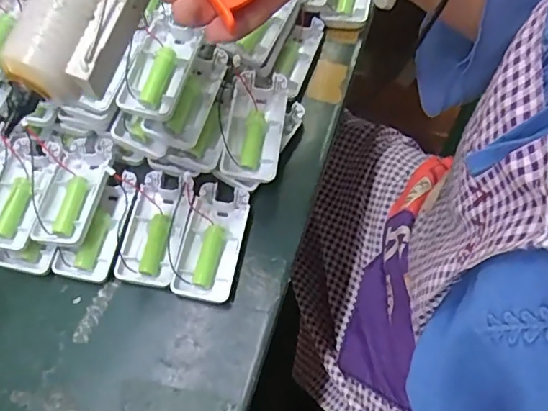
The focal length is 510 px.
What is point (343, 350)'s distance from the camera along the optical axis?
57.3cm

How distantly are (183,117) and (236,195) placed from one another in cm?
7.5

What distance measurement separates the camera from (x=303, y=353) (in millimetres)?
694

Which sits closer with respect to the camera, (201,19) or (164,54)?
(201,19)

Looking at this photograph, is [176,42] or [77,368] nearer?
[77,368]

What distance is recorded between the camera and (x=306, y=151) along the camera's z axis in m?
0.435

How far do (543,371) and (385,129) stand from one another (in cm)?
48.4

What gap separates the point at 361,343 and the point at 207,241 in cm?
24.4

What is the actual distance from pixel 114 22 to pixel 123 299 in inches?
8.98

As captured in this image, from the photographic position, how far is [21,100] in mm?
234

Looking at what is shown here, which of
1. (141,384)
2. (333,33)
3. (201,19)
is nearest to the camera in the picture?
(201,19)

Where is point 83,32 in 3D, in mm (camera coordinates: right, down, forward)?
(-89, -81, 235)

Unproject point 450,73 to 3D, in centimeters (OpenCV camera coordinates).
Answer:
(15.2, -11.5, 44.7)

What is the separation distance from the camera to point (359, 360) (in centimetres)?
54.0

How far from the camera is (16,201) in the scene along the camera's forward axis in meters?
0.396

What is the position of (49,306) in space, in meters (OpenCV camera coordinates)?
(-0.174, 0.079, 0.386)

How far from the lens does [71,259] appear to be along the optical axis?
15.37 inches

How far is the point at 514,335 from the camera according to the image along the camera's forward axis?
0.233 meters

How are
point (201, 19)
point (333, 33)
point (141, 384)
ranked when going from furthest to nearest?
point (333, 33) → point (141, 384) → point (201, 19)

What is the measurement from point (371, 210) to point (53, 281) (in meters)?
0.381

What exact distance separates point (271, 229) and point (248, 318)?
0.252 ft

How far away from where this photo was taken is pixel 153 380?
1.199ft

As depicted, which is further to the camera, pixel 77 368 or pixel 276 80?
pixel 276 80
